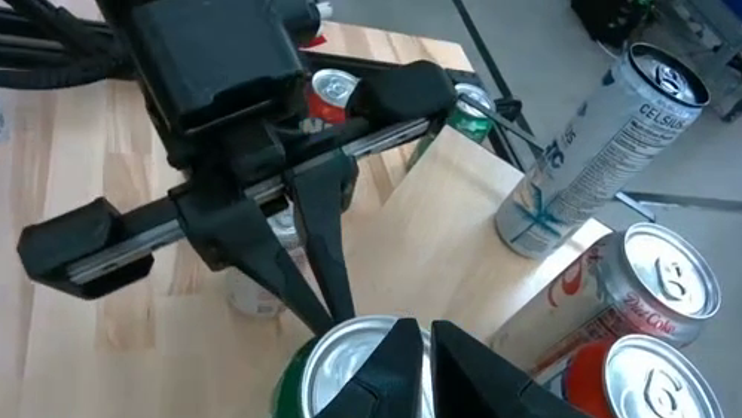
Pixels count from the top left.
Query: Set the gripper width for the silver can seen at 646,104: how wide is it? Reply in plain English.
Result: Something like 53 mm.
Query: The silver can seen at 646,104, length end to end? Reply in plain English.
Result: Somewhere around 159 mm.
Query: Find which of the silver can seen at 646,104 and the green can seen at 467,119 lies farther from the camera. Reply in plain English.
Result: Looks like the green can.
